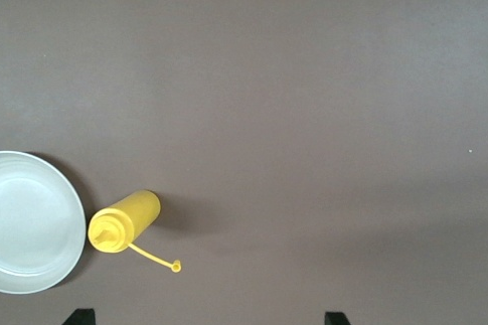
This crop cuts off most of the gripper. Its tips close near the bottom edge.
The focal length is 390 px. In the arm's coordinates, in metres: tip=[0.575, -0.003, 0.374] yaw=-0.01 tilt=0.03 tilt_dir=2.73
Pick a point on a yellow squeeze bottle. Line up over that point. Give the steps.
Yellow squeeze bottle: at (117, 224)
Going straight down, the gripper lands at: (235, 193)
Error right in the image ≈ -0.118 m
Error up in the image ≈ -0.010 m
Image right, in the arm's axes = (cos(yaw), sin(yaw)) = (cos(-0.01), sin(-0.01)) = (1.000, -0.010)
Image up, in the arm's axes = (-sin(yaw), cos(yaw)) = (0.010, 1.000)
Move = error right × image right + error up × image up = -0.118 × (1.000, -0.010) + (-0.010) × (0.010, 1.000) = (-0.118, -0.009) m
Target = tip + move = (0.575, -0.003) + (-0.118, -0.009) = (0.457, -0.012) m
Length of the move = √((-0.118)² + (-0.009)²) = 0.118 m
Lined up to begin with (within 0.02 m)? 0.118 ≥ 0.02, so no
